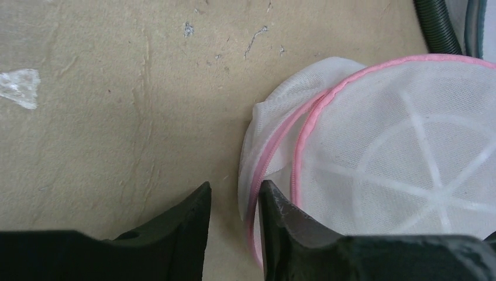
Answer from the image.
Does the black ribbed hose at x=443, y=29 lie on the left-hand or right-hand side of the gripper? Reply in plain English.
=> The black ribbed hose at x=443, y=29? right.
Does the laundry bag at x=371, y=137 lie on the left-hand or right-hand side of the gripper? Reply in plain English.
=> The laundry bag at x=371, y=137? right.
how far do I still have to push forward to be even with the black ribbed hose at x=443, y=29
[cm] A rough figure will do. Reply in plain English.
=> Roughly 20 centimeters ahead of the tips.
